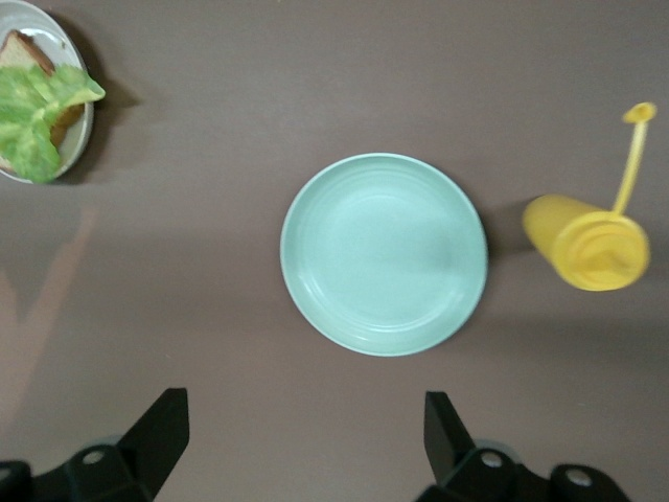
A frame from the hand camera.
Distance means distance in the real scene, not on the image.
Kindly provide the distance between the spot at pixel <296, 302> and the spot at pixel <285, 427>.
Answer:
~7.0 in
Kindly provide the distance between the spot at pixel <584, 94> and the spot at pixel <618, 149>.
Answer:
~2.1 in
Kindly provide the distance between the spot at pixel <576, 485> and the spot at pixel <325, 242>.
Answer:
~13.3 in
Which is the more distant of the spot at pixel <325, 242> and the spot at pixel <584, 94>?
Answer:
the spot at pixel <325, 242>
